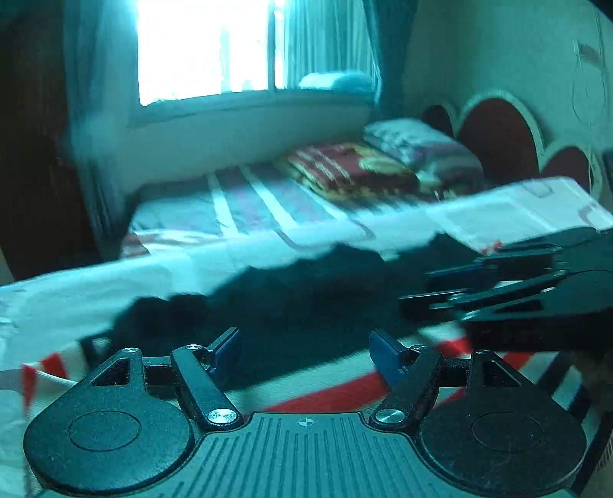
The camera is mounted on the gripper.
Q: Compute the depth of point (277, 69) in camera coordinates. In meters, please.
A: 1.456 m.
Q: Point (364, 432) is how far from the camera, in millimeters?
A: 61 mm.
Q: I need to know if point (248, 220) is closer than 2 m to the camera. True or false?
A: True.
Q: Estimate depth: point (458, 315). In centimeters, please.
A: 14.6 cm.
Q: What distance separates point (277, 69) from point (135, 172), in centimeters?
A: 104.2 cm.
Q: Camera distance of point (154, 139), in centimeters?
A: 128.4 cm.
